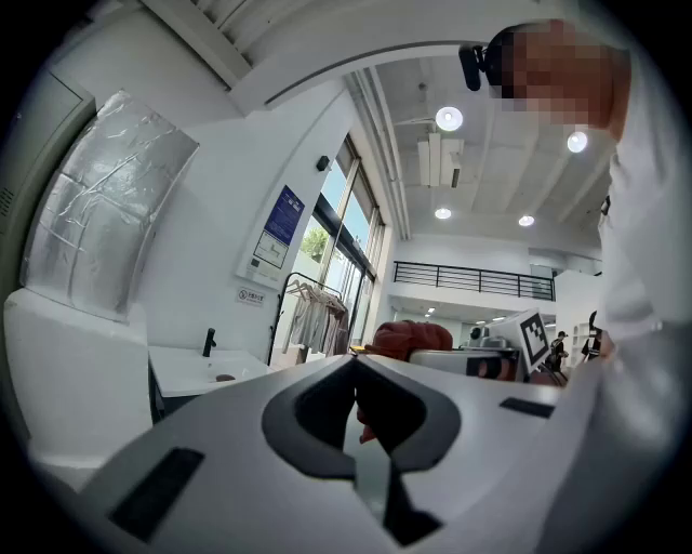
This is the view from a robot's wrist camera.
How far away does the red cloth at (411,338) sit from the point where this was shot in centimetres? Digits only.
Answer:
15.8
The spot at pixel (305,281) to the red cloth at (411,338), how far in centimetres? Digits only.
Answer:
155.1
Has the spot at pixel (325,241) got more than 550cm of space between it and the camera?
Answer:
no
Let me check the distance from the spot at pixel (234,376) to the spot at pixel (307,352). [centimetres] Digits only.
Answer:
144.0
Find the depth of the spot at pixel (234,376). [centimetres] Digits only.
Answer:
82.8
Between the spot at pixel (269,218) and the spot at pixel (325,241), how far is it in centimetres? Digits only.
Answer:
147.3
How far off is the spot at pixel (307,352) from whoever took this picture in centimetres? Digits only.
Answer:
219.1
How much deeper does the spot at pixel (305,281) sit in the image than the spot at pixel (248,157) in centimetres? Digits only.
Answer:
70.1
